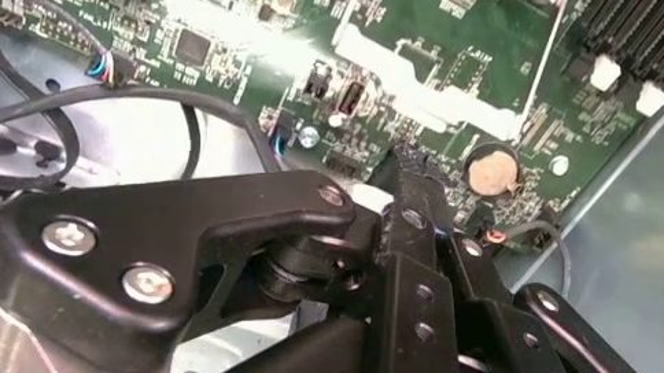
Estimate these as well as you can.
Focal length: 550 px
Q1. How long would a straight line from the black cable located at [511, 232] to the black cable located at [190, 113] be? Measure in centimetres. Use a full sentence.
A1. The actual distance between the black cable located at [511, 232] and the black cable located at [190, 113] is close to 13.5 cm.

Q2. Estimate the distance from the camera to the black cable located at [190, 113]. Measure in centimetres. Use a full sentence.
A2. From the lens, the black cable located at [190, 113] is about 21.4 cm away.

